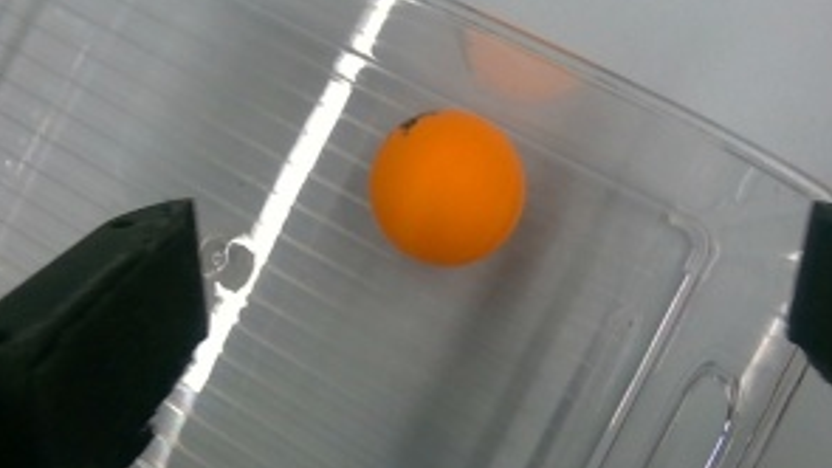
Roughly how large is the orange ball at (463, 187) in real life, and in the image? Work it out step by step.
Actual size ≈ 3.8 cm
Edges: (370, 187), (523, 187)
Apparent size = 523 − 370 = 153 px
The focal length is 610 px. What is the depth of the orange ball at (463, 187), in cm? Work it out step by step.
Distance from the camera = focal length × actual size / apparent size = 610 × 3.8 / 153 = 15.2 cm
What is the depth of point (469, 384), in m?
0.185
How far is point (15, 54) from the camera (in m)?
0.212
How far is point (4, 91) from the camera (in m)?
0.212
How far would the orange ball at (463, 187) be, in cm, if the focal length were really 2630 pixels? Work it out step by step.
Distance from the camera = focal length × actual size / apparent size = 2630 × 3.8 / 153 = 65.3 cm
